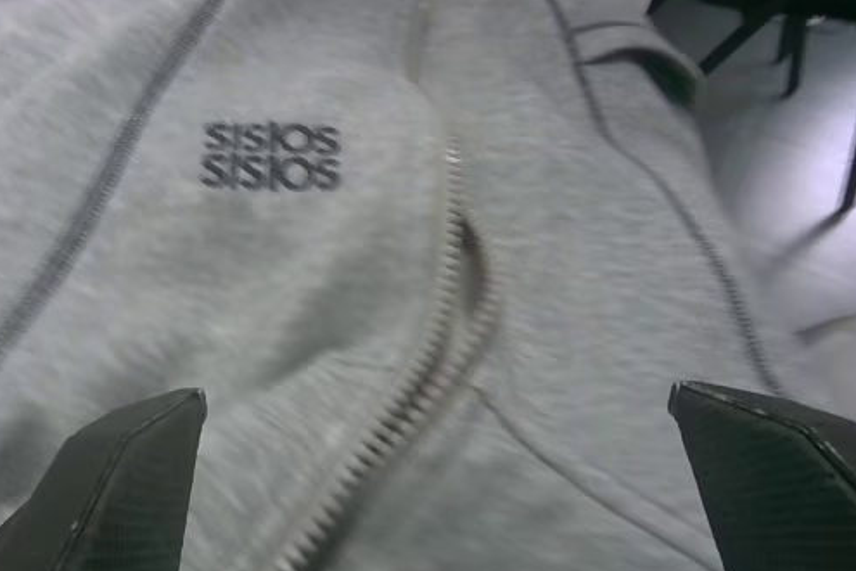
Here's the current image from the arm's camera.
The estimate for the length of the dark logo seen at (261,154) is 4.0 centimetres.
As the crow flies, the dark logo seen at (261,154) to the cloth seen at (381,192) is 3.8 centimetres.
